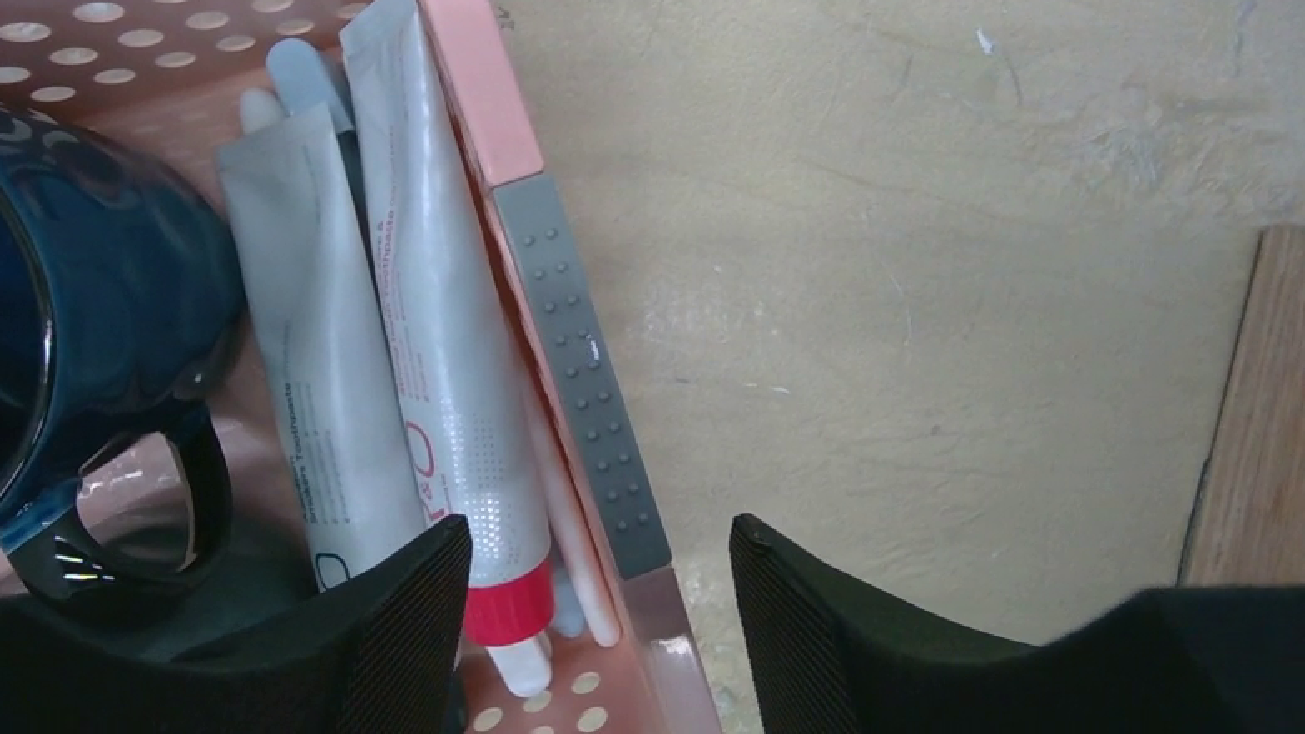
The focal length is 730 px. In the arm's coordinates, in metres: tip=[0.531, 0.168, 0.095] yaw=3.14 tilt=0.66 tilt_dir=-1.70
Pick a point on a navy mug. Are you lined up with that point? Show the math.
Navy mug: at (72, 300)
Where the gripper would land, going straight down: (600, 521)
Offset right in the image ≈ -0.091 m
Offset up in the image ≈ 0.046 m
Image right, in the arm's axes = (cos(yaw), sin(yaw)) = (cos(3.14), sin(3.14)) = (-1.000, 0.002)
Image up, in the arm's axes = (-sin(yaw), cos(yaw)) = (-0.002, -1.000)
Move = offset right × image right + offset up × image up = -0.091 × (-1.000, 0.002) + 0.046 × (-0.002, -1.000) = (0.091, -0.046) m
Target = tip + move = (0.531, 0.168) + (0.091, -0.046) = (0.622, 0.122) m
Length of the move = √(0.091² + (-0.046)²) = 0.102 m
Lined up (within 0.02 m)? 0.102 ≥ 0.02, so no
